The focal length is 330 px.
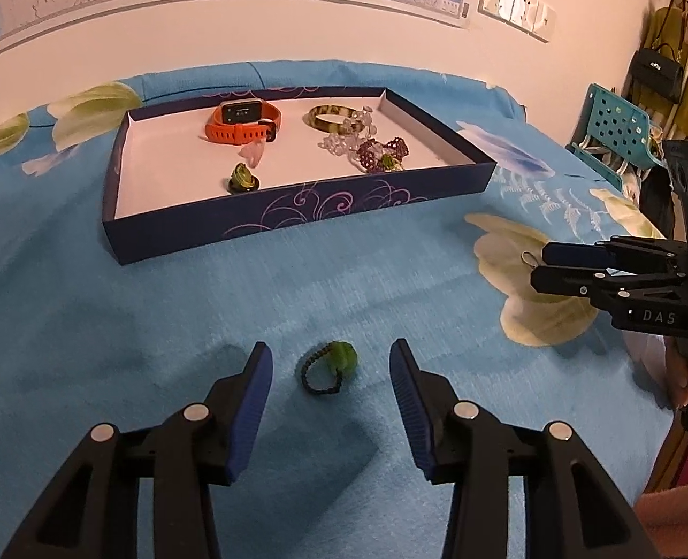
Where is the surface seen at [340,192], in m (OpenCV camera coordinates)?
(-0.002, -0.053, 0.198)

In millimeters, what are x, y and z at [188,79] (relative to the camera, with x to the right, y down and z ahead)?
(-180, -233, 302)

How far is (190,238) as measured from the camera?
17.0 centimetres

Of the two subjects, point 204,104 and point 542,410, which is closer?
point 542,410

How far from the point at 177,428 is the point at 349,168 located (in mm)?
236

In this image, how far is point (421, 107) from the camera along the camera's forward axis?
0.42 metres

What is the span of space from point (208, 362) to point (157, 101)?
330 mm

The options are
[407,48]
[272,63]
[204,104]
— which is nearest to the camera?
[204,104]

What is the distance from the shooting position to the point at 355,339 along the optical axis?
155 millimetres

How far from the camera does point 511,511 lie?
0.10 meters

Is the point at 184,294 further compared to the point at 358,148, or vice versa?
the point at 358,148

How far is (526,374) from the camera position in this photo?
0.15 meters

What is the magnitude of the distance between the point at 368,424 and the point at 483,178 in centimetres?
22.7

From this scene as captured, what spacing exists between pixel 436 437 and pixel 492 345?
0.11 m

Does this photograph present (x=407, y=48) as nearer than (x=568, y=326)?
No

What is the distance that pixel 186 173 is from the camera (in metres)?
0.22

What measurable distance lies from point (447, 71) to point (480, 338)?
1.661 feet

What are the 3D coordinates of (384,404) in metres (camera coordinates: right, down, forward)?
(0.018, 0.054, 0.134)

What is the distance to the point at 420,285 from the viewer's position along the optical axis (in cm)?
18.6

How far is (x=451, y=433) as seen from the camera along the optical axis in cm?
7.4

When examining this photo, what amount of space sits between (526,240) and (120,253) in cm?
28.5

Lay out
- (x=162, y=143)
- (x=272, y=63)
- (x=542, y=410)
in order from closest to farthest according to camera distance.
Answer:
(x=542, y=410) < (x=162, y=143) < (x=272, y=63)

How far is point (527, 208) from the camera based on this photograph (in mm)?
272
